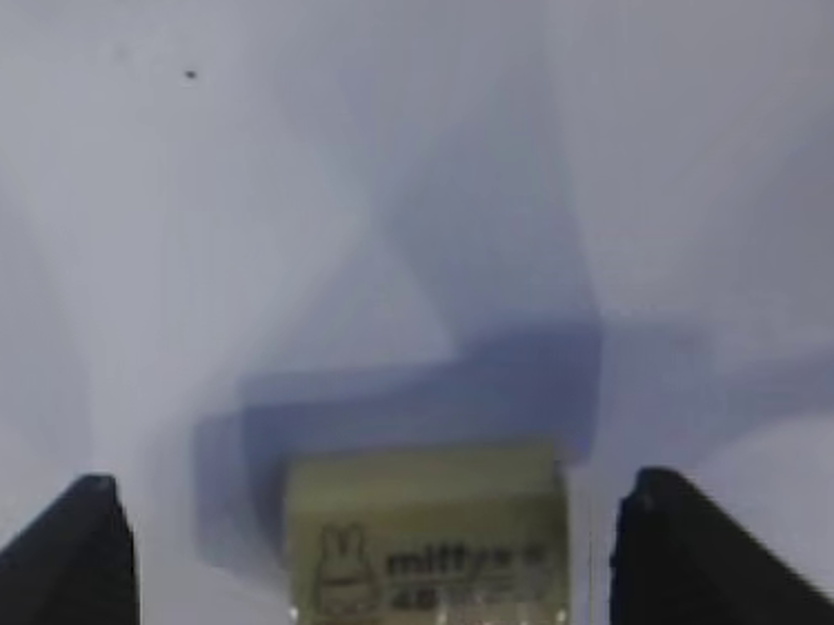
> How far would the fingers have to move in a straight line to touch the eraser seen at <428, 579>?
0.4 in, roughly.
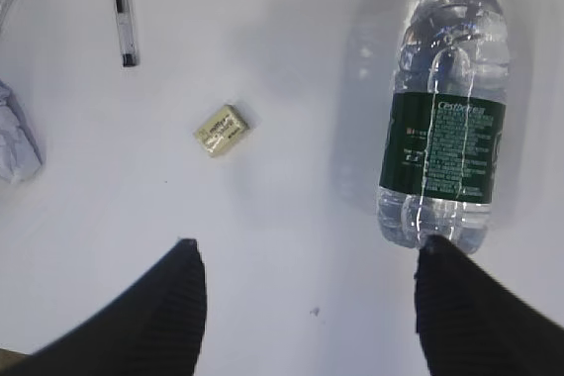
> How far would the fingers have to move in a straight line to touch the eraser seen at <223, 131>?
8.5 in, roughly.
